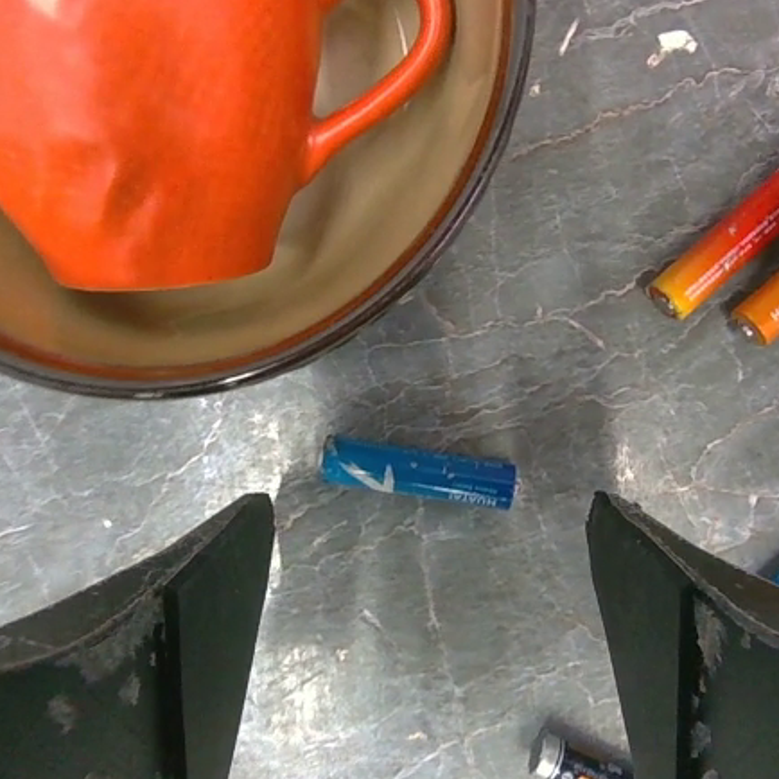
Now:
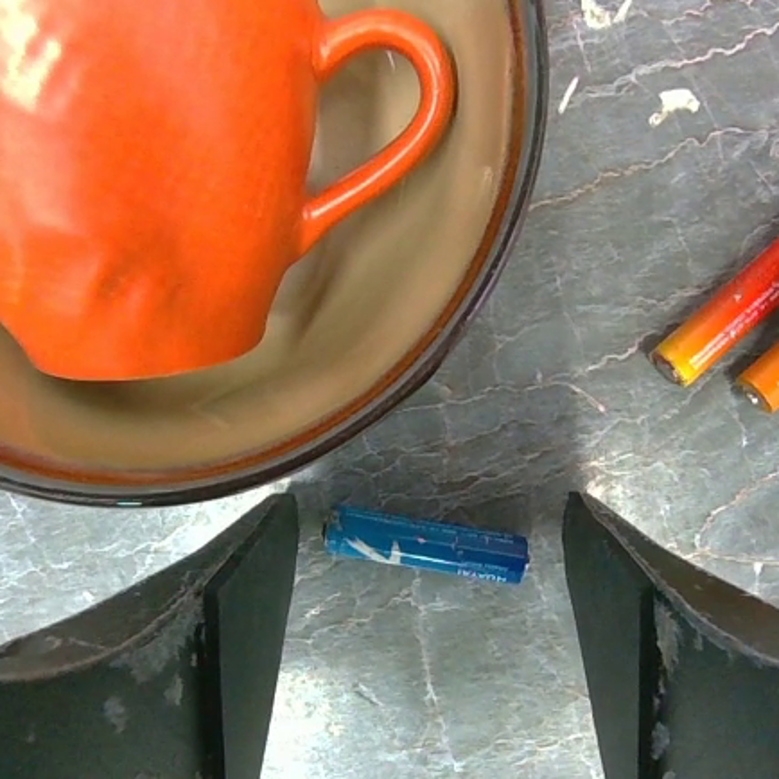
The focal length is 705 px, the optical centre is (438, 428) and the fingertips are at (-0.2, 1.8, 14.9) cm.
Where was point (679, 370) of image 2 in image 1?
[675, 303]
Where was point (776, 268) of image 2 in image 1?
[770, 202]
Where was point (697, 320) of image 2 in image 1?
[693, 254]
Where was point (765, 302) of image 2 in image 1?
[759, 235]
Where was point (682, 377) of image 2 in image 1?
[678, 310]
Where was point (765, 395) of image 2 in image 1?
[760, 328]
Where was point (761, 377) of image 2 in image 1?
[756, 309]
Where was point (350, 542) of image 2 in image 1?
[347, 468]
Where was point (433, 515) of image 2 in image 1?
[435, 447]
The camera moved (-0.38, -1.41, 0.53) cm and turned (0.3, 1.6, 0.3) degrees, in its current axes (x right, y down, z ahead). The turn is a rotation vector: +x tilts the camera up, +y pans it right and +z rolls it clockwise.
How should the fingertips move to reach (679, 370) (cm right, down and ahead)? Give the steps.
In image 1: (675, 303)
Lens distortion: small
Corrected for the turn = (675, 303) rotated by (-0.3, -1.6, -0.3) degrees = (652, 307)
Shift in y = 307 − 370 = -63 px
Pixels from centre = 307 − 428 = -121 px
Depth = (focal length × move down − pixels from centre × move ahead) ÷ shift = (705 × (-1.41) − (-121) × 0.53) ÷ (-63) = (-994.05 − (-64.13)) ÷ (-63) = -929.92 ÷ (-63) = 14.8 cm
Right of the camera = (x − centre x) × depth ÷ focal length = (679 − 438) × 14.8 ÷ 705 = 5.1 cm
Down from the camera = (y − centre y) × depth ÷ focal length = (370 − 428) × 14.8 ÷ 705 = -1.2 cm
From the fingertips = (right, down, depth) − fingertips = (5.1, -1.2, 14.8) − (-0.2, 1.8, 14.9) = (5.3, -3.0, -0.1) cm
Would the fingertips close on that exact spot? no
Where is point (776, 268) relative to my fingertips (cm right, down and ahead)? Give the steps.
In image 1: (770, 202)
Lens distortion: small
Corrected for the turn = (770, 202) rotated by (-0.3, -1.6, -0.3) degrees = (745, 207)
Shift in y = 207 − 268 = -61 px
Pixels from centre = 207 − 428 = -221 px
Depth = (focal length × move down − pixels from centre × move ahead) ÷ shift = (705 × (-1.41) − (-221) × 0.53) ÷ (-61) = (-994.05 − (-117.13)) ÷ (-61) = -876.92 ÷ (-61) = 14.4 cm
Right of the camera = (x − centre x) × depth ÷ focal length = (776 − 438) × 14.4 ÷ 705 = 6.9 cm
Down from the camera = (y − centre y) × depth ÷ focal length = (268 − 428) × 14.4 ÷ 705 = -3.3 cm
From the fingertips = (right, down, depth) − fingertips = (6.9, -3.3, 14.4) − (-0.2, 1.8, 14.9) = (7.1, -5.1, -0.5) cm
Would the fingertips close on that exact spot? no
